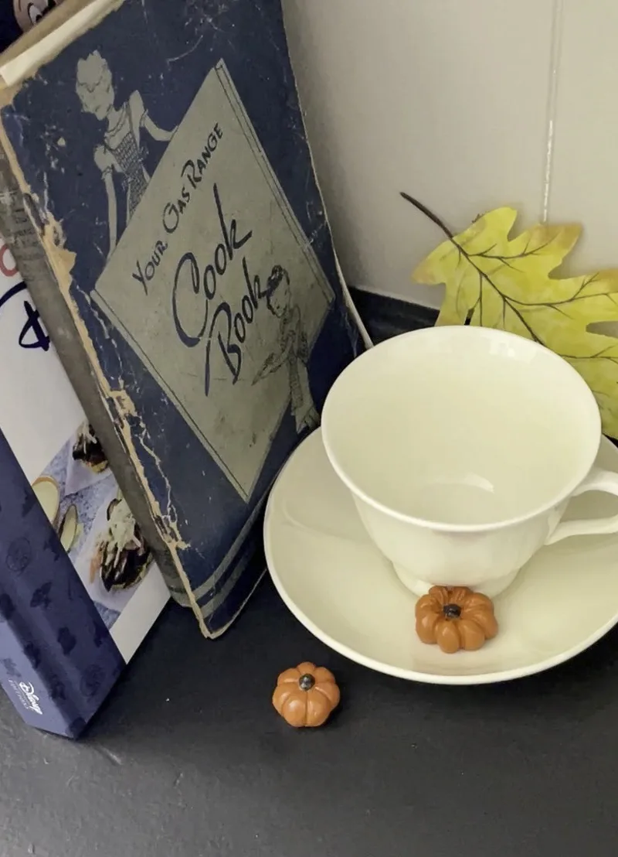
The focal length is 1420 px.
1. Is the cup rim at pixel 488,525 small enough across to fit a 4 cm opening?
nope
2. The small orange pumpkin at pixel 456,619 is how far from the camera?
Somewhere near 48.3 cm.
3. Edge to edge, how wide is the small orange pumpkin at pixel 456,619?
Somewhere near 2.8 cm.
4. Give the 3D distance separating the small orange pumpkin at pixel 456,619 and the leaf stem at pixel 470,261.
Just about 13.3 cm.
